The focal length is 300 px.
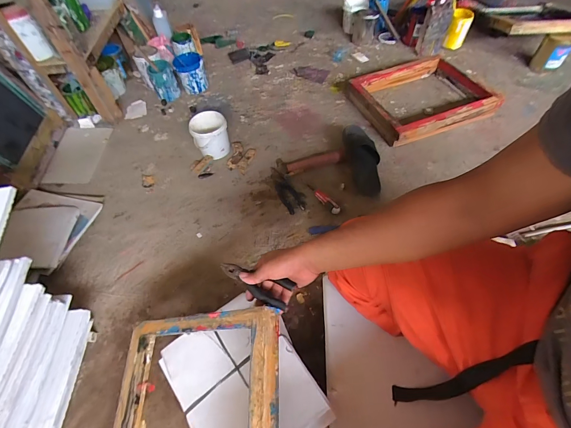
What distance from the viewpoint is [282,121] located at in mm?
1134

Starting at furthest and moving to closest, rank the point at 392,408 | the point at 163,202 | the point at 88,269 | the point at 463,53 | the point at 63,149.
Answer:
the point at 463,53 > the point at 63,149 > the point at 163,202 > the point at 88,269 > the point at 392,408

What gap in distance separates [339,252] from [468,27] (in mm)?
1262

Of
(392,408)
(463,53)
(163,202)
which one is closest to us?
(392,408)

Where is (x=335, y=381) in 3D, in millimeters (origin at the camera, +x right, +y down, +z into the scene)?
(100, 335, 596)

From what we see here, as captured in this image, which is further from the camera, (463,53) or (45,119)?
(463,53)

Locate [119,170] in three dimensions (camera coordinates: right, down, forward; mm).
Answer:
(-566, -147, 1016)

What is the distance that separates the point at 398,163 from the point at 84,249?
980mm

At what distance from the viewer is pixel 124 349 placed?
0.706m

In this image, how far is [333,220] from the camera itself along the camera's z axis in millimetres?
878

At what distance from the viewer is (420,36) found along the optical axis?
1.204 metres

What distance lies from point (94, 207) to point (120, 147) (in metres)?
0.274

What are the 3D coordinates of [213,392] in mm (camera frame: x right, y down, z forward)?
(-129, 322, 538)

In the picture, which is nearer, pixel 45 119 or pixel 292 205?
pixel 292 205

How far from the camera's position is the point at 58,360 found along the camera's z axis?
0.618 metres

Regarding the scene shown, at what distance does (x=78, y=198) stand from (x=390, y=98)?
112.5cm

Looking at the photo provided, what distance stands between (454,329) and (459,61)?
1205 mm

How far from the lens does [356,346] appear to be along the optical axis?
0.623m

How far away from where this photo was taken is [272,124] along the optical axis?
1.122 meters

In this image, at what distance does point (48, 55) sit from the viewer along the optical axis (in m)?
0.945

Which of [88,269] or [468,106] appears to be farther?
[468,106]

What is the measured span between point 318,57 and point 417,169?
27.31 inches

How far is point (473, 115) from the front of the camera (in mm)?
996
